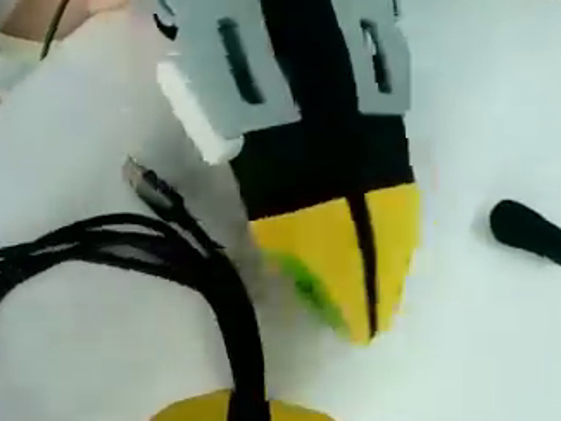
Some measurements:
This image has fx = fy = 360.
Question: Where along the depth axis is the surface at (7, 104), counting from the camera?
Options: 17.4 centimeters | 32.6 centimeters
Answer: 17.4 centimeters

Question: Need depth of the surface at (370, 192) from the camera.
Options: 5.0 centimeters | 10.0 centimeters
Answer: 10.0 centimeters

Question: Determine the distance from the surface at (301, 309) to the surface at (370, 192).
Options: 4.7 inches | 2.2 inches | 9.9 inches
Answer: 2.2 inches

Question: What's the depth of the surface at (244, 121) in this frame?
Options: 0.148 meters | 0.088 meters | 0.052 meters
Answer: 0.088 meters

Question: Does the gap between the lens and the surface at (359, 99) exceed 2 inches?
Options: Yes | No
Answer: Yes

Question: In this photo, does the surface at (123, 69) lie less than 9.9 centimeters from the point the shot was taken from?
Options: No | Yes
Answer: No

